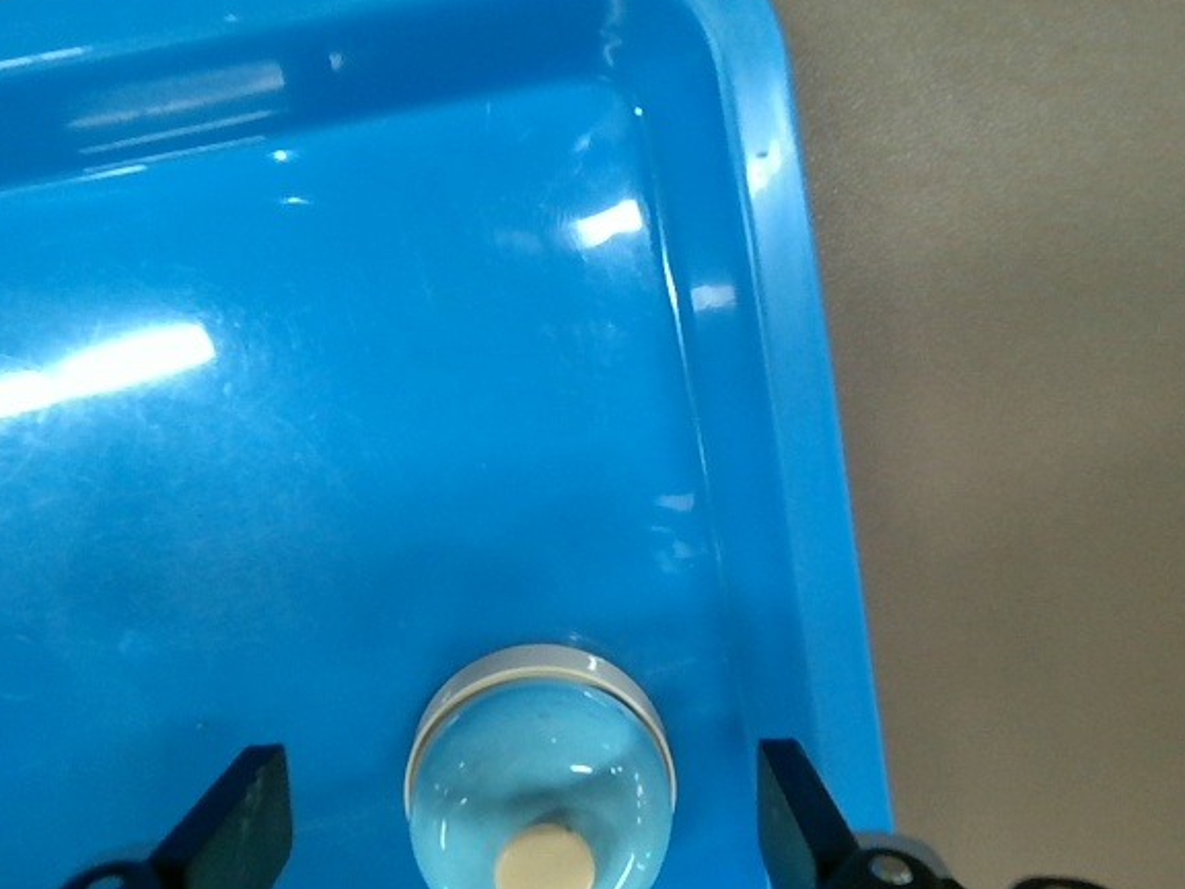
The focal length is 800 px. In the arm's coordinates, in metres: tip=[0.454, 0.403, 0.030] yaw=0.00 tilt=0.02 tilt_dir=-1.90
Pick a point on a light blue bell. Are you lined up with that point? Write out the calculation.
Light blue bell: at (540, 813)
Where the gripper would land: (522, 750)
Error right in the picture ≈ 0.004 m
Error up in the picture ≈ -0.012 m
Picture right, in the arm's axes = (cos(yaw), sin(yaw)) = (cos(0.00), sin(0.00)) = (1.000, 0.000)
Picture up, in the arm's axes = (-sin(yaw), cos(yaw)) = (0.000, 1.000)
Move = error right × picture right + error up × picture up = 0.004 × (1.000, 0.000) + (-0.012) × (0.000, 1.000) = (0.004, -0.012) m
New position = tip + move = (0.454, 0.403) + (0.004, -0.012) = (0.458, 0.391) m
Length of the move = √(0.004² + (-0.012)²) = 0.013 m
Lined up (within 0.02 m)? 0.013 < 0.02, so yes
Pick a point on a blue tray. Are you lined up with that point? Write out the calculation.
Blue tray: at (324, 443)
Where the gripper would land: (522, 750)
Error right in the picture ≈ -0.047 m
Error up in the picture ≈ 0.062 m
Picture right, in the arm's axes = (cos(yaw), sin(yaw)) = (cos(0.00), sin(0.00)) = (1.000, 0.000)
Picture up, in the arm's axes = (-sin(yaw), cos(yaw)) = (0.000, 1.000)
Move = error right × picture right + error up × picture up = -0.047 × (1.000, 0.000) + 0.062 × (0.000, 1.000) = (-0.047, 0.062) m
New position = tip + move = (0.454, 0.403) + (-0.047, 0.062) = (0.407, 0.465) m
Length of the move = √((-0.047)² + 0.062²) = 0.078 m
Lined up (within 0.02 m)? 0.078 ≥ 0.02, so no
